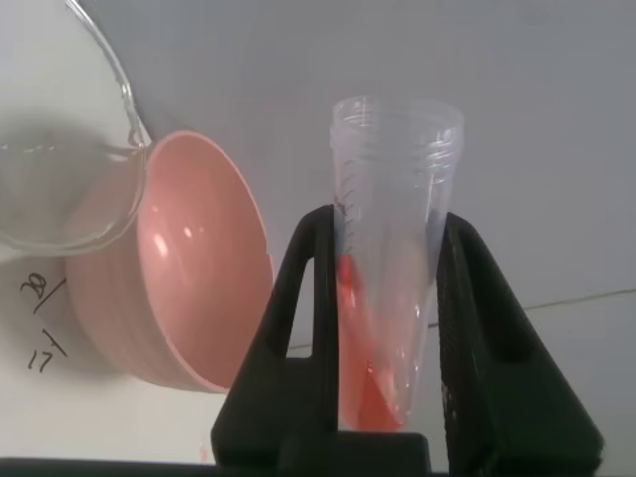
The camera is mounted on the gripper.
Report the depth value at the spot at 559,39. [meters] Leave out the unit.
0.275
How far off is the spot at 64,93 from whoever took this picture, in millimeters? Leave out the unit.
262
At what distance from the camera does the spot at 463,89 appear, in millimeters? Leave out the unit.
298
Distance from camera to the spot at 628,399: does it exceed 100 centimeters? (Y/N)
N
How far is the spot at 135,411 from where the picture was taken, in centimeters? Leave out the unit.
26.3
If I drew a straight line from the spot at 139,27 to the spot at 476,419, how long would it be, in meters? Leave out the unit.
0.318
